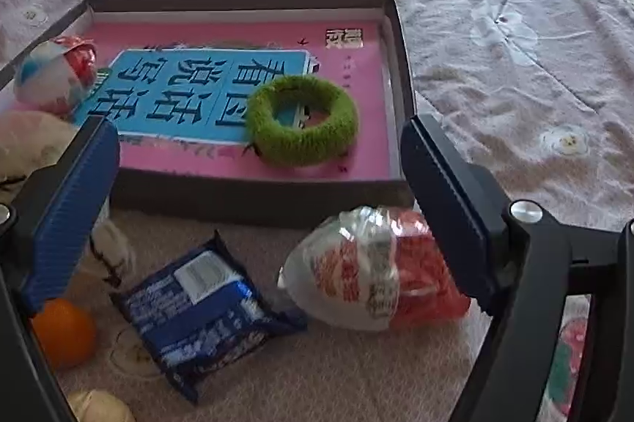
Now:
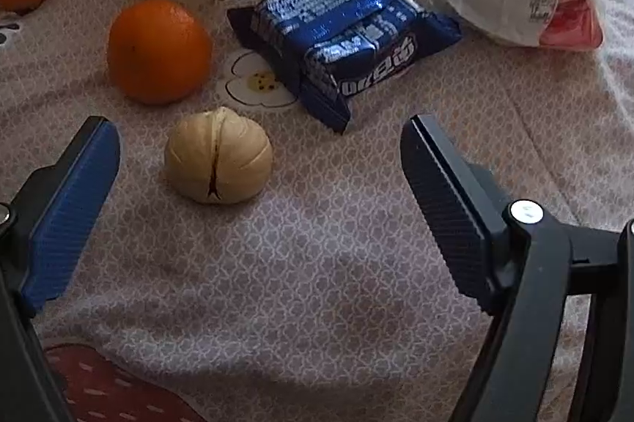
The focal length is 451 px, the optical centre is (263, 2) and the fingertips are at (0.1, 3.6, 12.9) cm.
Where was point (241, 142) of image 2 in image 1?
out of view
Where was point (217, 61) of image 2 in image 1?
[106, 332]
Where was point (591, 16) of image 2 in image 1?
[448, 297]
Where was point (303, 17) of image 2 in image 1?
[156, 318]
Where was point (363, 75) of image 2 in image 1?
[212, 363]
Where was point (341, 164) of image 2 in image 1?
out of view
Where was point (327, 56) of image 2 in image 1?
[170, 361]
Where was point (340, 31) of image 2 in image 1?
[185, 335]
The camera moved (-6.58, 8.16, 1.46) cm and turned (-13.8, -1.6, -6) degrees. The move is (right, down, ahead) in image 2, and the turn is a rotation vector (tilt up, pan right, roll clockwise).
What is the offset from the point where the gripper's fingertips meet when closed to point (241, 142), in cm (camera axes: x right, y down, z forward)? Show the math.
Same point in image 1: out of view, so can't triangulate
Depth by eye ≈ 12.3 cm
Right of the camera ≈ -0.6 cm
Down from the camera ≈ 4.0 cm
Offset = (right, down, depth) - fingertips = (-0.6, 4.0, 12.3) - (0.1, 3.6, 12.9) = (-0.7, 0.4, -0.6) cm
Between the fingers? yes
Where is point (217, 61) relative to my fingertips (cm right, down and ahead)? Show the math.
Same point in image 1: (106, 332)
Lens distortion: too large to triangulate
Depth by eye ≈ 18.0 cm
Right of the camera = (x - centre x) · depth / focal length = (217 - 263) · 18.0 / 451 = -1.8 cm
Down from the camera = (y - centre y) · depth / focal length = (61 - 2) · 18.0 / 451 = 2.4 cm
Offset = (right, down, depth) - fingertips = (-1.8, 2.4, 18.0) - (0.1, 3.6, 12.9) = (-1.9, -1.2, 5.1) cm
Between the fingers? no
